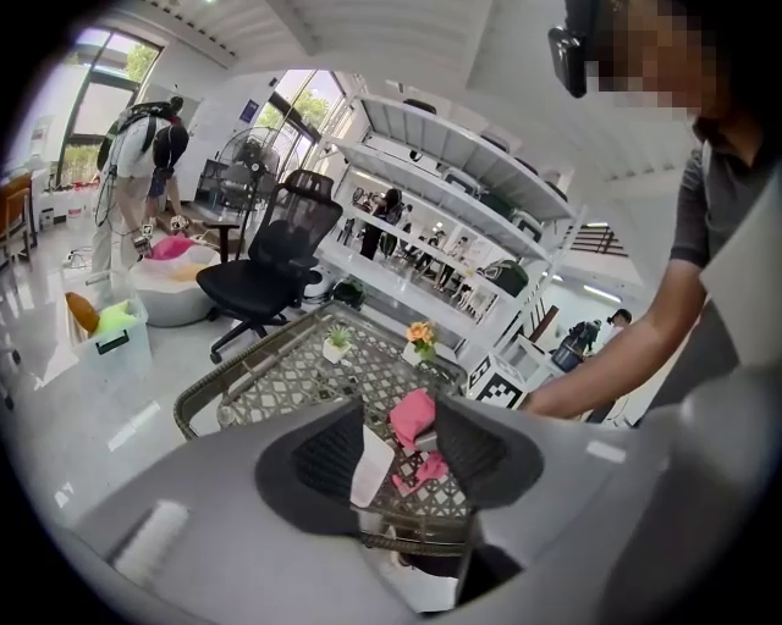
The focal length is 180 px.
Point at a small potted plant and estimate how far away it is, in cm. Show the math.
Pixel: (337, 346)
Opposite edges: (330, 362), (344, 326)
Span in pixels = √((344 - 330)² + (362 - 326)²) = 39 px
Physical span ≈ 9.5 cm
Distance = focal length × physical span / span in pixels = 180 × 9.5 / 39 = 43.8 cm
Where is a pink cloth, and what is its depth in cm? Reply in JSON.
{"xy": [433, 471], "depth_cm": 27.7}
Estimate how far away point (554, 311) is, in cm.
346.5
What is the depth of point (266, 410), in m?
0.26
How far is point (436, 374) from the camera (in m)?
0.62
